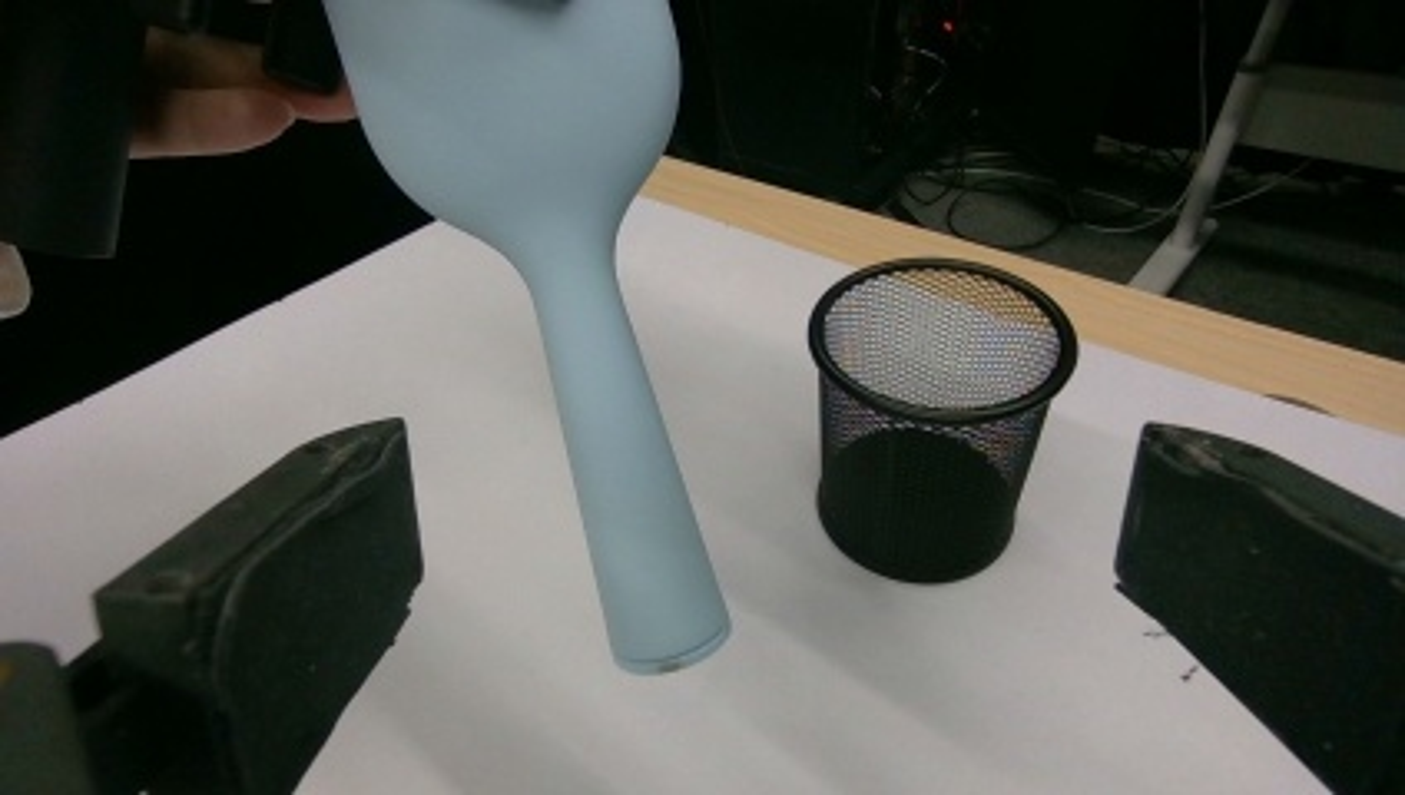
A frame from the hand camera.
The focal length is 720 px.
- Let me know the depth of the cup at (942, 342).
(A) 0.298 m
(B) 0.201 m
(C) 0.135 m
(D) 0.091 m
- (A)
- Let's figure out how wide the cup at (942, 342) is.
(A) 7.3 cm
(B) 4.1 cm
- (A)
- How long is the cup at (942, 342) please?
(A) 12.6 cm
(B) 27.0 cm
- (A)
